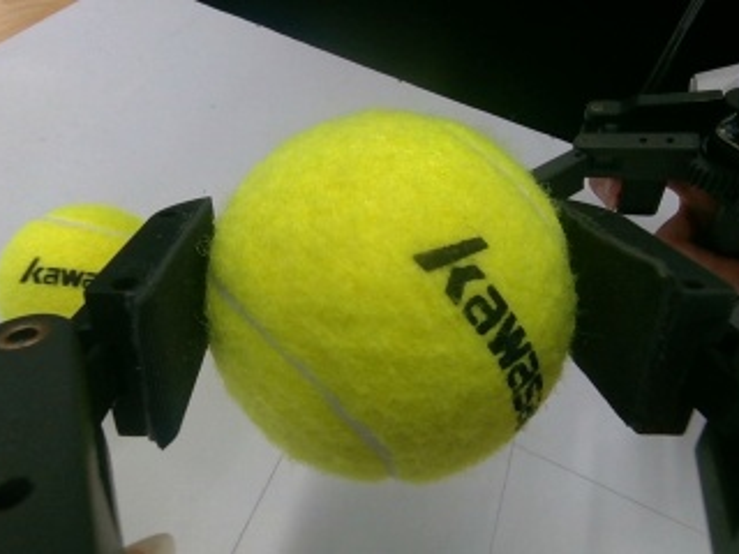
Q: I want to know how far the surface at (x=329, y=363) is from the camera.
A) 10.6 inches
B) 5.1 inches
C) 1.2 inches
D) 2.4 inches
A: D
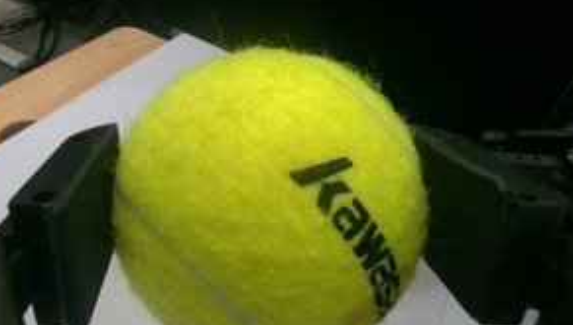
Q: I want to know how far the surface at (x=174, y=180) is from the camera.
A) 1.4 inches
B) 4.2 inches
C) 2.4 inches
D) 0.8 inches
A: C
